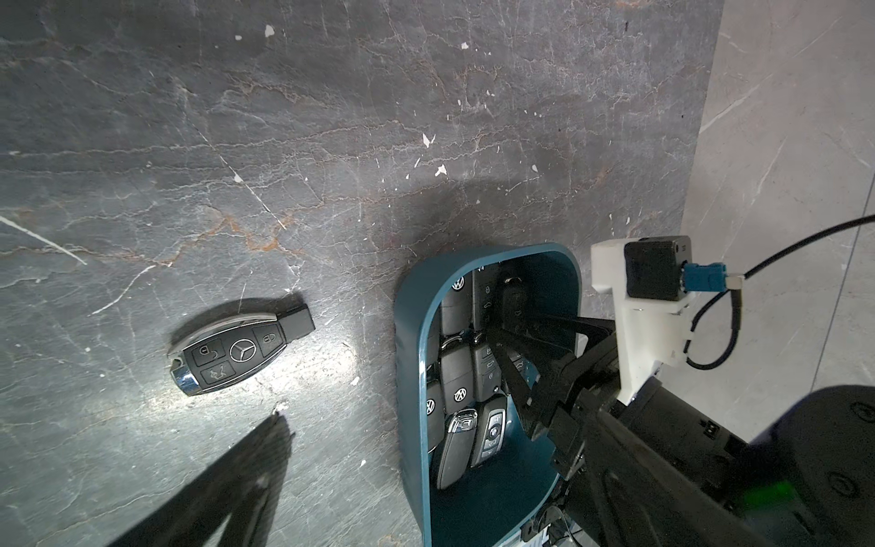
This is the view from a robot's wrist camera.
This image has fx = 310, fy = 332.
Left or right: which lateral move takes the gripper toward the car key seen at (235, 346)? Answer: left
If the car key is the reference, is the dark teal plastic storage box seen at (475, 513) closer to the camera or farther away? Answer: farther
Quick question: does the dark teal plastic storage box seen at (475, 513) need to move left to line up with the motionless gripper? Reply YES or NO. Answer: YES.
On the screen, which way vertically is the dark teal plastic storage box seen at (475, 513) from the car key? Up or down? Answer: down
